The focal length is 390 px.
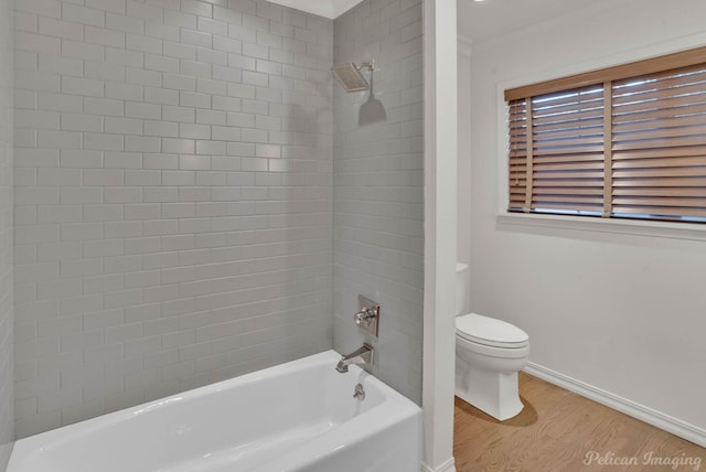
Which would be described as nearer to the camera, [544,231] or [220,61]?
[220,61]

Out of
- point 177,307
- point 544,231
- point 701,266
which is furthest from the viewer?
point 544,231

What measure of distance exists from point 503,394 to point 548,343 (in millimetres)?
696

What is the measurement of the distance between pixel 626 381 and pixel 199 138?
2.88 metres

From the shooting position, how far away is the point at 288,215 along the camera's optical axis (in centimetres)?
209

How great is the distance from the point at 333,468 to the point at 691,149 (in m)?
2.50

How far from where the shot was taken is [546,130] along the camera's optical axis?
2857 millimetres

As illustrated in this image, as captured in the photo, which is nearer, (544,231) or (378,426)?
(378,426)

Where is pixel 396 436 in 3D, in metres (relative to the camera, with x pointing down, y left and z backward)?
(0.84, -0.18, -1.61)

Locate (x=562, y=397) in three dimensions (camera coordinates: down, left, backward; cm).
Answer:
(110, -143, -263)

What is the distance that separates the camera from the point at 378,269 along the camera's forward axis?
6.32 feet

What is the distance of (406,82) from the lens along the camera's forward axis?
1.74 m

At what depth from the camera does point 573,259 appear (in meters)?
2.68

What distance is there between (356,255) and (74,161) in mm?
1315

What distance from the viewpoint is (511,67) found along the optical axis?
299 cm

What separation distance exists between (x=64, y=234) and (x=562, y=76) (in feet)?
10.0

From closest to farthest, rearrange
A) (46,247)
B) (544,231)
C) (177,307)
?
(46,247), (177,307), (544,231)

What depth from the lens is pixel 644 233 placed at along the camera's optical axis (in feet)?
7.64

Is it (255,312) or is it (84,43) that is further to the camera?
(255,312)

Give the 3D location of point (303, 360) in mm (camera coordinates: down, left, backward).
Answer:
(689, 273, -2141)

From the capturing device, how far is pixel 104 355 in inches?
64.6

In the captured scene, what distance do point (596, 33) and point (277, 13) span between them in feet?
6.71

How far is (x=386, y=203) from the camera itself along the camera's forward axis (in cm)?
186
